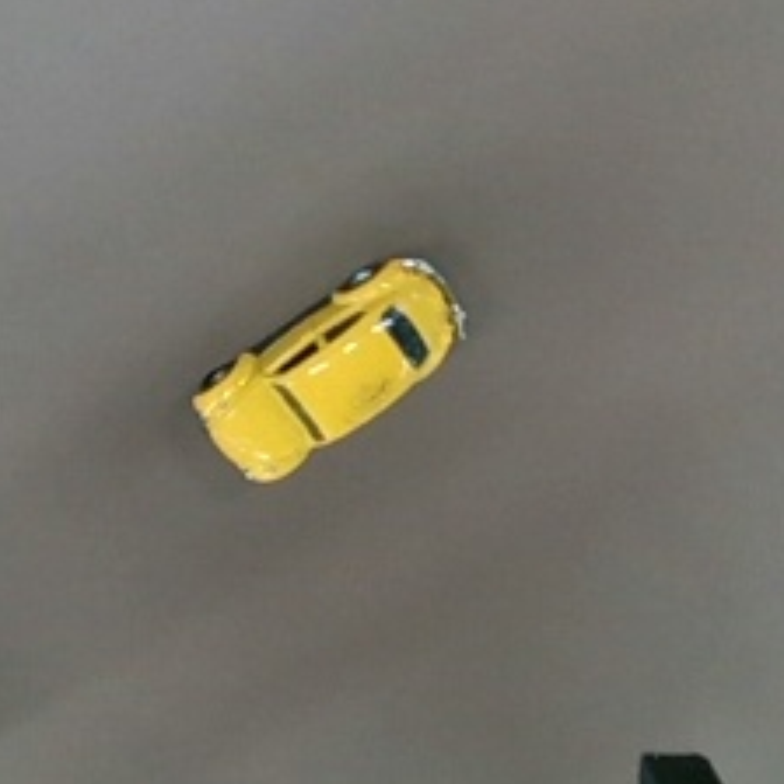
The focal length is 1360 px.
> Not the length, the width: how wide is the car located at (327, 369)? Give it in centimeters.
Roughly 4.6 cm.
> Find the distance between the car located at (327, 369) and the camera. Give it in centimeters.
I'd say 50.1 cm.
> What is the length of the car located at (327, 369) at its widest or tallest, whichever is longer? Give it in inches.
Maybe 4.2 in.
